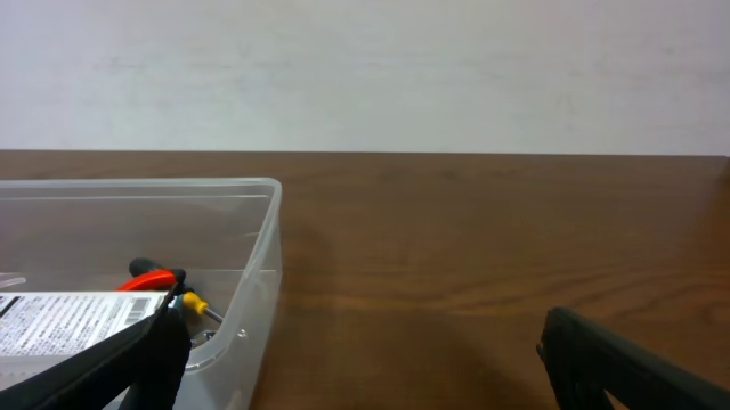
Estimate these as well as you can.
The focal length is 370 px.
hand lateral shift for the yellow-handled screwdriver at x=196, y=305: left: 141 millimeters
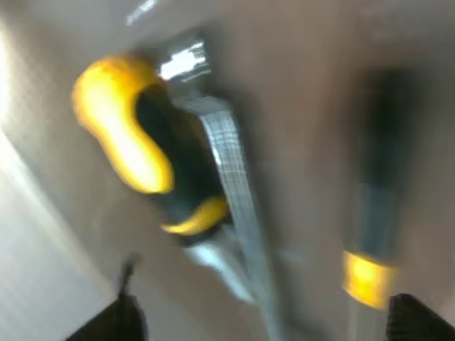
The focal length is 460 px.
hand lateral shift for the yellow handle at x=144, y=154: left: 47 millimeters
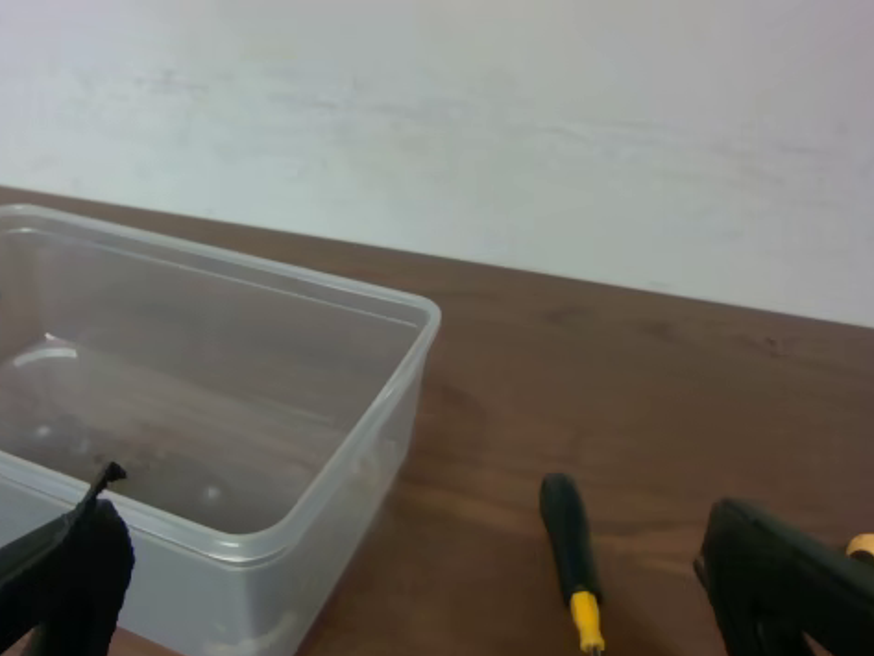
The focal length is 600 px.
hand lateral shift for the black-handled screwdriver at x=570, y=555: right: 77 millimeters
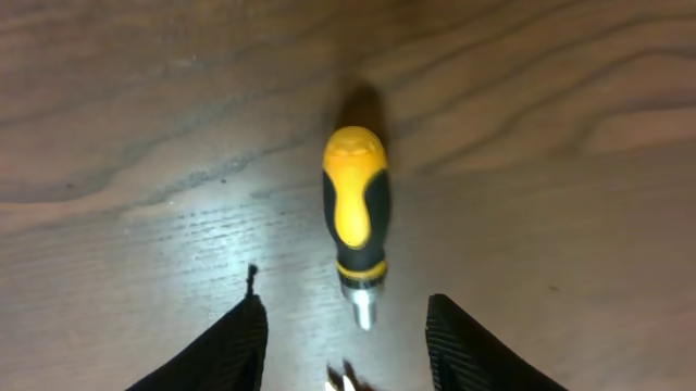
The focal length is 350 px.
hand lateral shift for the screwdriver at x=357, y=217: right: 5 millimeters
